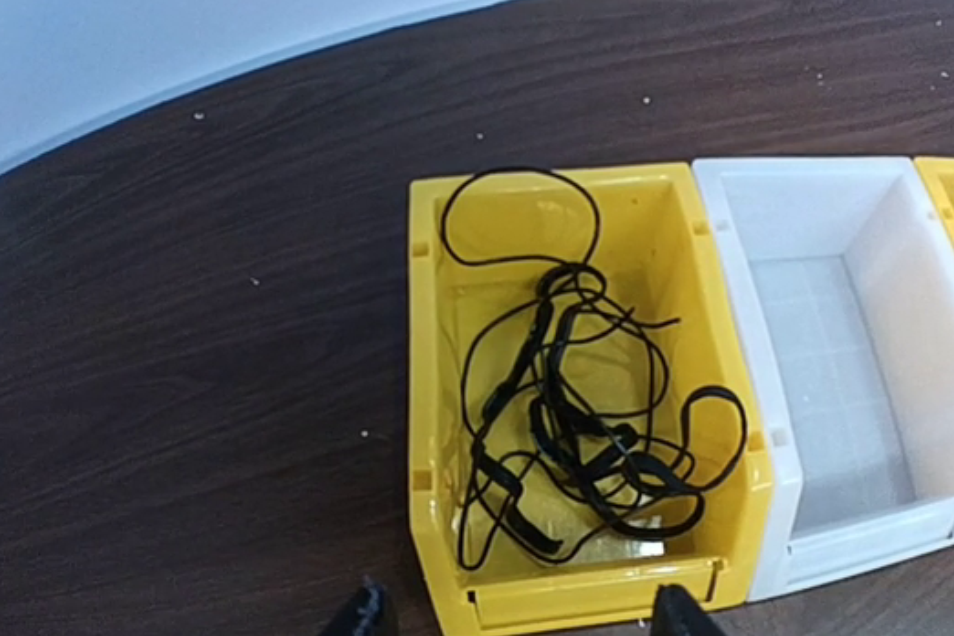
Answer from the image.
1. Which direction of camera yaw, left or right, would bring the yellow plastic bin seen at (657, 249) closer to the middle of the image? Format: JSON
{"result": "right"}
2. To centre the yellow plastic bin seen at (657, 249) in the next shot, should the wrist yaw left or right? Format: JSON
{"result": "right"}
